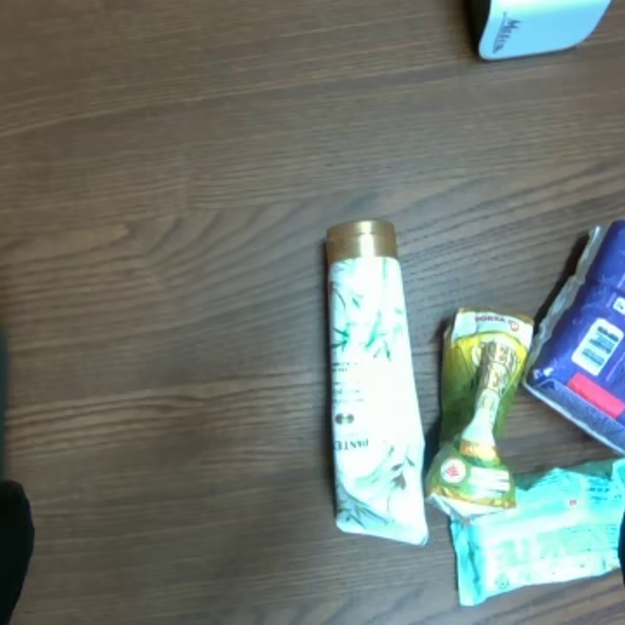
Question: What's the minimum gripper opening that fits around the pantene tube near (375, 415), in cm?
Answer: 5

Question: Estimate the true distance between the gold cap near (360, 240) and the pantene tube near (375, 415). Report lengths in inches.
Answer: 5

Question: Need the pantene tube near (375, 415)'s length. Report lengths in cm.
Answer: 20

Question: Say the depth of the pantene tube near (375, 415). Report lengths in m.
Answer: 0.36

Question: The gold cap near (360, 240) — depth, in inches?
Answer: 15

